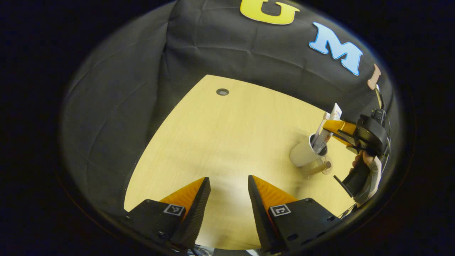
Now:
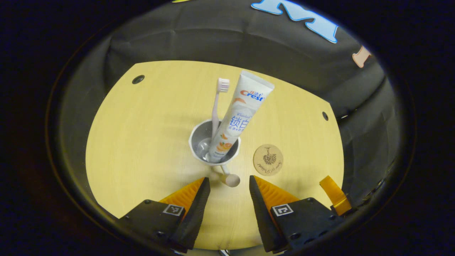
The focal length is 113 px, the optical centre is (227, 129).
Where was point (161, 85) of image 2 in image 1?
[249, 103]
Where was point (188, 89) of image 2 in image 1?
[273, 111]
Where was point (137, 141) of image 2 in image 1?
[241, 147]
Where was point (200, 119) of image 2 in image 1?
[289, 136]
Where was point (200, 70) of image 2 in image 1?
[274, 96]
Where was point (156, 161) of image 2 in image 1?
[262, 165]
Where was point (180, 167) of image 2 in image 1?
[282, 170]
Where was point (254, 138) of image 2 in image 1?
hidden
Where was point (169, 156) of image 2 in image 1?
[273, 162]
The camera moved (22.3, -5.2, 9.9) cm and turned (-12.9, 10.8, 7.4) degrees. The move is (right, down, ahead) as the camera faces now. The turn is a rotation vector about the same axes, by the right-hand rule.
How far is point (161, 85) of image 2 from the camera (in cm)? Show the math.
Match in image 1: (249, 103)
Lens distortion: too large to triangulate
Estimated depth ≈ 32.9 cm
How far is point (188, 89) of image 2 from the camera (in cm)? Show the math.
Match in image 1: (273, 111)
Lens distortion: too large to triangulate
Estimated depth ≈ 34.5 cm
